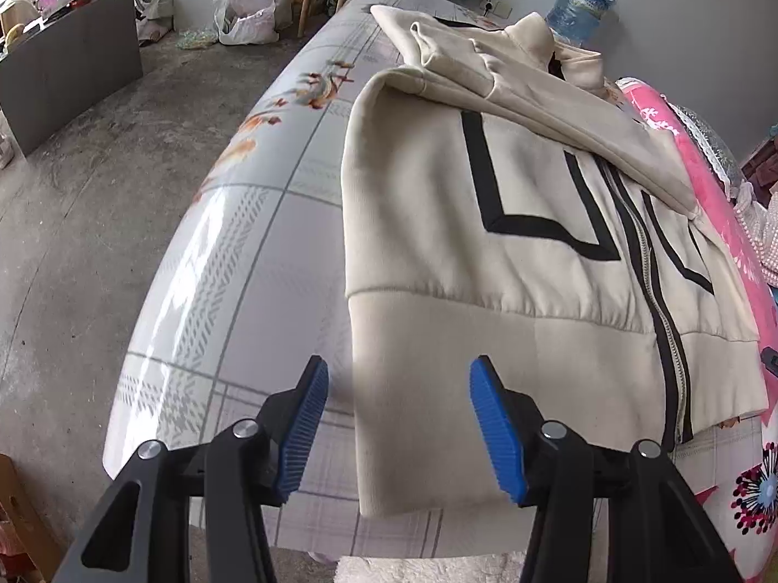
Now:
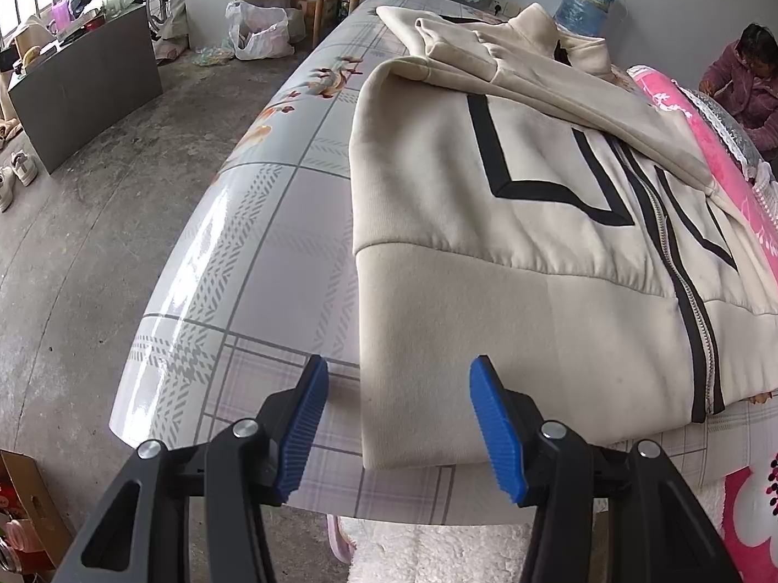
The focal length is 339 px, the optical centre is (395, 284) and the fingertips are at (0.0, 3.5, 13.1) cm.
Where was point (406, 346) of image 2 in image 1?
[400, 398]
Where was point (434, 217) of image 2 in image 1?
[429, 258]
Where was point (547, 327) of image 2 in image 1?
[532, 373]
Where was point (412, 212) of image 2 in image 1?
[407, 252]
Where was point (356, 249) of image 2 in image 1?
[349, 293]
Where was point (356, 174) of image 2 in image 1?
[349, 207]
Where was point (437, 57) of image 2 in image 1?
[433, 69]
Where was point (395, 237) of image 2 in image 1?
[391, 283]
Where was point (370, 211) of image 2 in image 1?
[364, 252]
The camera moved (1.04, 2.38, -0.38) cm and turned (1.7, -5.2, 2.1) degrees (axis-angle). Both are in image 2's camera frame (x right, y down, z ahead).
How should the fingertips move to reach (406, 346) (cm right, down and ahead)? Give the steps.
Same point in image 1: (400, 398)
Lens distortion: small
With the camera's turn undone = (400, 398) rotated by (-1.7, 5.2, -2.1) degrees = (436, 409)
Shift in y = 409 − 346 = 63 px
Pixels from centre = 409 − 284 = 125 px
Depth = (focal length × move down − pixels from centre × move ahead) / shift = (339 × 2.38 − 125 × (-0.38)) / 63 = (806.82 − (-47.5)) / 63 = 854.32 / 63 = 13.6 cm
Right of the camera = (x − centre x) × depth / focal length = (406 − 395) × 13.6 / 339 = 0.4 cm
Down from the camera = (y − centre y) × depth / focal length = (346 − 284) × 13.6 / 339 = 2.5 cm
From the fingertips = (right, down, depth) − fingertips = (0.4, 2.5, 13.6) − (0.0, 3.5, 13.1) = (0.4, -1.0, 0.5) cm
Would the fingertips close on that exact spot? maybe
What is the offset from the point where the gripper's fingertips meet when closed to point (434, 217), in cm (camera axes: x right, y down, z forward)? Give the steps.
Same point in image 1: (429, 258)
Lens distortion: small
With the camera's turn undone = (429, 258) rotated by (-1.7, 5.2, -2.1) degrees = (460, 266)
Shift in y = 266 − 217 = 49 px
Pixels from centre = 266 − 284 = -18 px
Depth = (focal length × move down − pixels from centre × move ahead) / shift = (339 × 2.38 − (-18) × (-0.38)) / 49 = (806.82 − 6.84) / 49 = 799.98 / 49 = 16.3 cm
Right of the camera = (x − centre x) × depth / focal length = (434 − 395) × 16.3 / 339 = 1.9 cm
Down from the camera = (y − centre y) × depth / focal length = (217 − 284) × 16.3 / 339 = -3.2 cm
From the fingertips = (right, down, depth) − fingertips = (1.9, -3.2, 16.3) − (0.0, 3.5, 13.1) = (1.9, -6.7, 3.2) cm
Would the fingertips close on that exact spot? no
